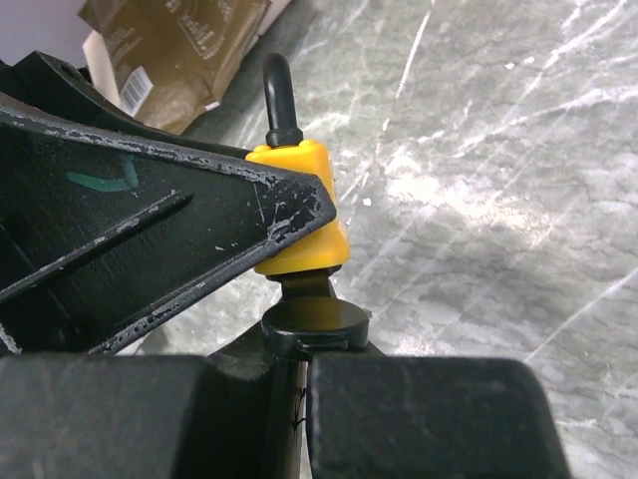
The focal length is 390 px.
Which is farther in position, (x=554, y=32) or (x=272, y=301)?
(x=272, y=301)

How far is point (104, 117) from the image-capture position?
14.4 centimetres

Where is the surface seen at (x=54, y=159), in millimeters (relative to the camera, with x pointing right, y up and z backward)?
(-66, 19, -95)

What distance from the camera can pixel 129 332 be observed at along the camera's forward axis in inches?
3.64

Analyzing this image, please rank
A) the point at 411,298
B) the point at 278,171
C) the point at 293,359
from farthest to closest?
the point at 411,298 → the point at 278,171 → the point at 293,359

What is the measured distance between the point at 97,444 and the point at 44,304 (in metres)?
0.085

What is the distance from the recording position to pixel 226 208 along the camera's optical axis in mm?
99

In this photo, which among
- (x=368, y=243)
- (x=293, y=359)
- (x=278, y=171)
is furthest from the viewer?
(x=368, y=243)

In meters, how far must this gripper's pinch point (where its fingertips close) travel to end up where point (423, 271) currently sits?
0.121

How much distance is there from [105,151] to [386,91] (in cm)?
22.9

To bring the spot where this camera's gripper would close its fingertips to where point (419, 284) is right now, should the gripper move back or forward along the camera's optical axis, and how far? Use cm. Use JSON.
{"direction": "forward", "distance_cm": 10.1}

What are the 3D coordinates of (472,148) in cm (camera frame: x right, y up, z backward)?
(9.0, 5.5, -24.2)

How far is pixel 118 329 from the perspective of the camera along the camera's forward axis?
0.321ft

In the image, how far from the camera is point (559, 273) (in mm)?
205

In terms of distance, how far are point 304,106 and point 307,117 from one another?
1.2 cm

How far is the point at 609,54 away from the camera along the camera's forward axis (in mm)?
205

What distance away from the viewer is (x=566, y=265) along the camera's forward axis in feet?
0.668

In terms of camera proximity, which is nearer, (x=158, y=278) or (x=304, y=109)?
(x=158, y=278)

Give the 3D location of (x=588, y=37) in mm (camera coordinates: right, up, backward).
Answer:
(143, 109, -212)

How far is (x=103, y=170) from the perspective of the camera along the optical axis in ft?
0.314

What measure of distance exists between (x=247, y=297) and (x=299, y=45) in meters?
0.225

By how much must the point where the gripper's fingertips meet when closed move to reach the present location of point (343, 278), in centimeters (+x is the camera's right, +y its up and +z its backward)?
(1.8, -1.1, -13.5)

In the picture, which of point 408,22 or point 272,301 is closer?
point 408,22

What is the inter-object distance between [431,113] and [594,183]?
106mm

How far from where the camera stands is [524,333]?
0.692 ft

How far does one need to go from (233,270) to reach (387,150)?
20.2 centimetres

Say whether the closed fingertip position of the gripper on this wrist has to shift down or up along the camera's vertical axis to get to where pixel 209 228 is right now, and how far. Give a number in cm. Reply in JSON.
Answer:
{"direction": "up", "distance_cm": 2.1}
